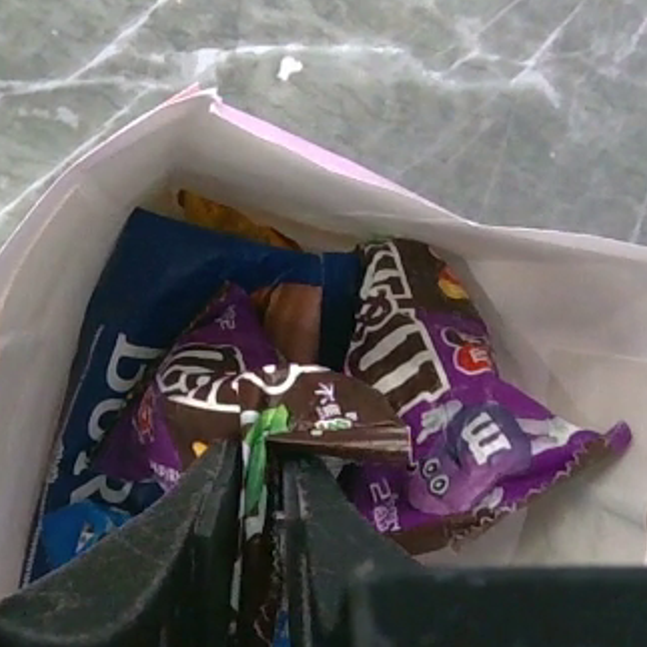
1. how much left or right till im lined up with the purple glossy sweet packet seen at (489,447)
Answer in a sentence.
The left-right offset of the purple glossy sweet packet seen at (489,447) with respect to the end effector is 41 millimeters right.
